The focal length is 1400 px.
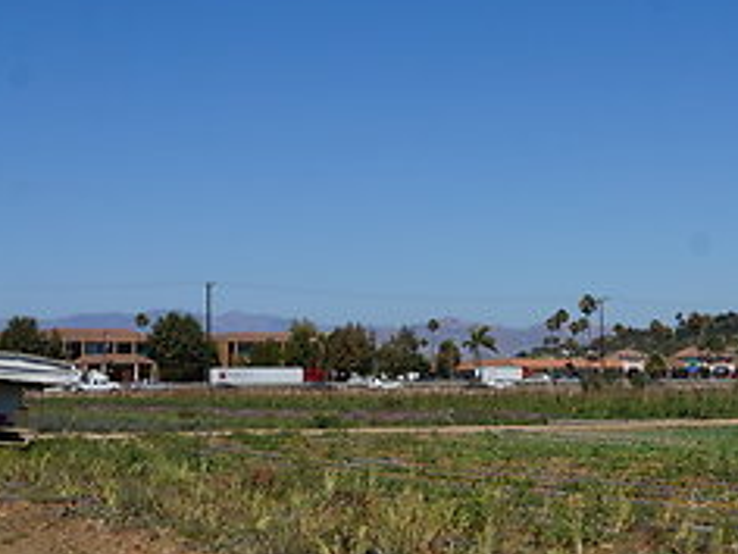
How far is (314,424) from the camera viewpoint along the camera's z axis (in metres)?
49.9

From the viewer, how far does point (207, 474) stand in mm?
24207

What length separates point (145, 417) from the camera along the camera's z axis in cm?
5389

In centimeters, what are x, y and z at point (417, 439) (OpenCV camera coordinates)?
(137, 458, 3907)

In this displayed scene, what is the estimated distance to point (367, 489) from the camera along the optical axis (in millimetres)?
20181

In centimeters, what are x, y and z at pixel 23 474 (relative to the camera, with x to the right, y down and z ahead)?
(-606, 351, 2524)

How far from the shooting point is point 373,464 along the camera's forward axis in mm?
28527

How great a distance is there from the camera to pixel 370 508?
17.1m

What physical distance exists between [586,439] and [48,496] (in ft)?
76.3

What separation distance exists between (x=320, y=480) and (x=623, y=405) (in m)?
47.7

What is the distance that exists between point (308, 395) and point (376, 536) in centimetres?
6413

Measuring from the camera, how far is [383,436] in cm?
4168

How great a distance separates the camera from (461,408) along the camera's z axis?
2533 inches

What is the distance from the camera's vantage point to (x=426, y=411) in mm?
61873

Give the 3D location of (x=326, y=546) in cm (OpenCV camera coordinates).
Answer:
(-42, 268, 1385)
